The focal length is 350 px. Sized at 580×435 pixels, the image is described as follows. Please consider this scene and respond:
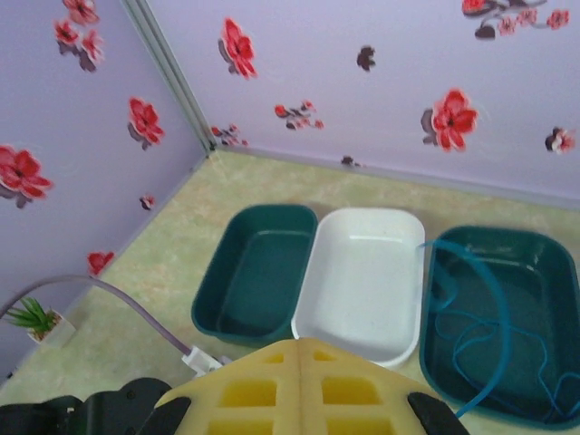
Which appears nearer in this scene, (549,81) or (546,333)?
(546,333)

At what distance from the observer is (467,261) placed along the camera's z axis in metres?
0.53

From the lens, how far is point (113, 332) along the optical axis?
0.62m

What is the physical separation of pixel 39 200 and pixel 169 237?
243 mm

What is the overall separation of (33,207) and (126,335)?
300 millimetres

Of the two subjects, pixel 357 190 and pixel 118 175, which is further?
pixel 118 175

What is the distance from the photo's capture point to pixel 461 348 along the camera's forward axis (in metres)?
0.45

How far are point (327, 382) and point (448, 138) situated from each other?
62.3 cm

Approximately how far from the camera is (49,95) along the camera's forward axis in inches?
24.77

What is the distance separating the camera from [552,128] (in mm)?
513

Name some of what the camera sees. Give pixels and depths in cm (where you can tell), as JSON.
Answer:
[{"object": "far-edge bin", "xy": [494, 234], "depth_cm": 48.9}, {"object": "blue-teal cable", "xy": [503, 323]}]

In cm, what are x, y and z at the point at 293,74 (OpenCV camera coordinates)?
(0.1, -27.4, 67.2)

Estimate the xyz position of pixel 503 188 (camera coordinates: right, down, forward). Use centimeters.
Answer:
(37.1, -5.3, 61.6)

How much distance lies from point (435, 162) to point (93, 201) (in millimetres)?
699

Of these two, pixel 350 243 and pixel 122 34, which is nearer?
pixel 350 243

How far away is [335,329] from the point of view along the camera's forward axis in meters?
0.52

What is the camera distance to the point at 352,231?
602 millimetres

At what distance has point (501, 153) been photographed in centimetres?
58.1
